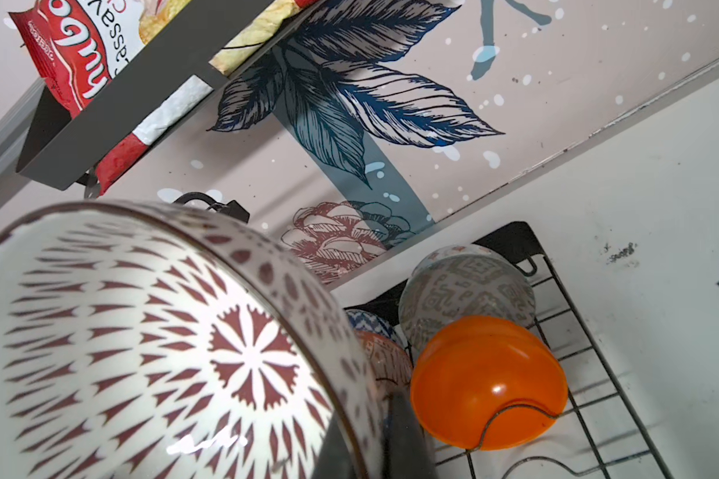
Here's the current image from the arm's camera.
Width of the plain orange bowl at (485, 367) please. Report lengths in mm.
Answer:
107
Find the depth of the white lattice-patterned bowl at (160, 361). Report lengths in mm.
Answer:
127
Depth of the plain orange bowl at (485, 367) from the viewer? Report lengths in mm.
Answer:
286
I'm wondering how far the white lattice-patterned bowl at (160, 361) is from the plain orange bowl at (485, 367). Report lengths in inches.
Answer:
9.1
